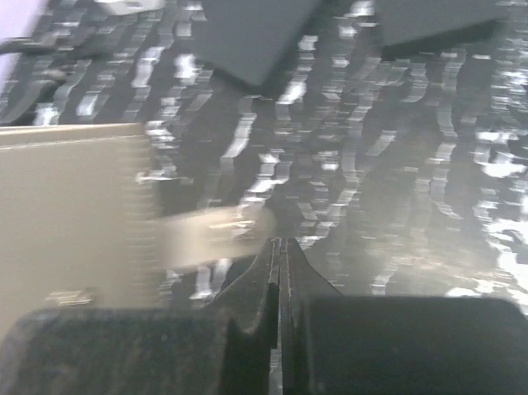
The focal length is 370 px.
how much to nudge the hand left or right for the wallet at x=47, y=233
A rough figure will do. Roughly 0.06 m left.
